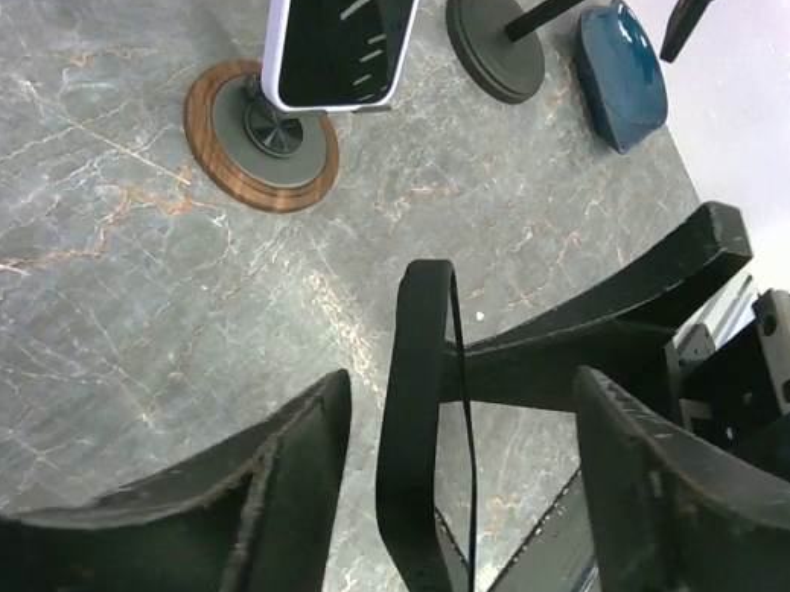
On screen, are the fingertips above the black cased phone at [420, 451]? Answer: yes
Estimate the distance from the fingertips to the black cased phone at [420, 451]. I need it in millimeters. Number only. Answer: 28
